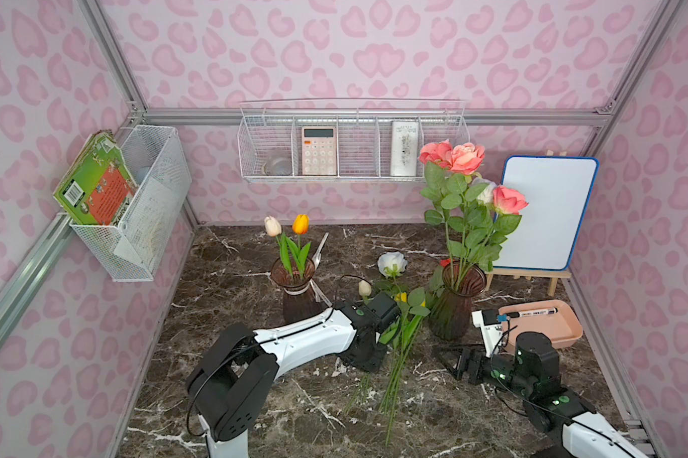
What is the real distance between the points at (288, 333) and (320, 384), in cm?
40.8
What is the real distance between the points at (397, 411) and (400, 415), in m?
0.01
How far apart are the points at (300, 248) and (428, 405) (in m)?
0.46
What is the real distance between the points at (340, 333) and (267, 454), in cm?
39.7
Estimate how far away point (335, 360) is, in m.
0.93
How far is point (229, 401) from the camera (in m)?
0.47
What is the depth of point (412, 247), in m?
1.17
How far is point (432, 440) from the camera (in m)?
0.81
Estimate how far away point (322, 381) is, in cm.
89.7
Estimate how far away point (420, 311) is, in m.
0.98
